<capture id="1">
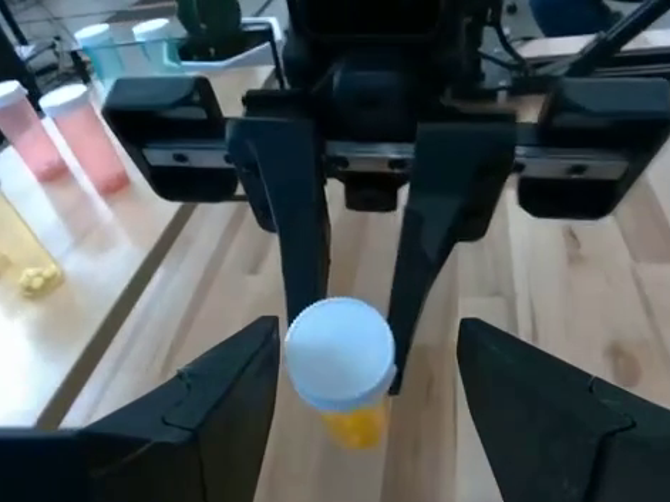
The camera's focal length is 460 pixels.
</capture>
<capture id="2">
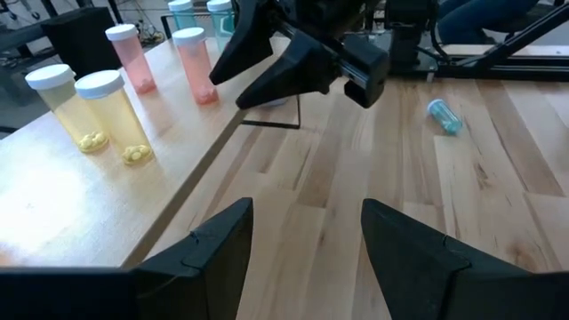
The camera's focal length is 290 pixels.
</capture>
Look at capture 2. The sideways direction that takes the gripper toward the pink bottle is left.
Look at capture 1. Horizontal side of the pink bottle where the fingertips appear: right
